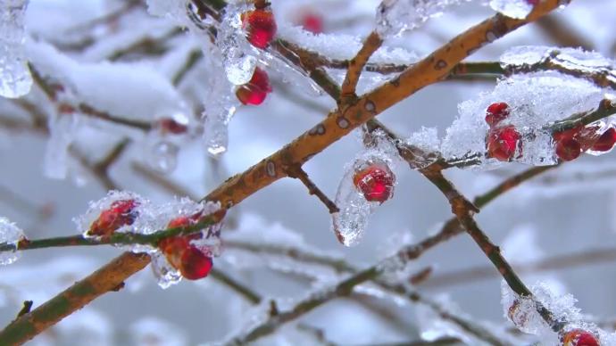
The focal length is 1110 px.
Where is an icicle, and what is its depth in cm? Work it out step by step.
Position in the image: (363, 189)
Opposite edges: (341, 243), (385, 135)
Size in pixels = sqrt((385 - 341)**2 + (243 - 135)**2) = 117 px
Real size ~ 2.1 cm
Depth = focal length * real size / size in pixels = 1110 * 2.1 / 117 = 19.9 cm
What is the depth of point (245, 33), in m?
0.21
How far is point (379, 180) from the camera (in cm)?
20.4
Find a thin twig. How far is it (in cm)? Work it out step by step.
Position in the image: (360, 64)
Opposite edges: (341, 100), (376, 32)
Size in pixels = sqrt((376 - 341)**2 + (100 - 32)**2) = 76 px
Real size ~ 1.3 cm
Depth = focal length * real size / size in pixels = 1110 * 1.3 / 76 = 19.0 cm
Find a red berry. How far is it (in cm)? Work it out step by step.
Position in the image: (114, 218)
Opposite edges: (88, 234), (137, 202)
Size in pixels = sqrt((137 - 88)**2 + (234 - 202)**2) = 59 px
Real size ~ 1.1 cm
Depth = focal length * real size / size in pixels = 1110 * 1.1 / 59 = 20.7 cm
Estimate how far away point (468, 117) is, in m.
0.21
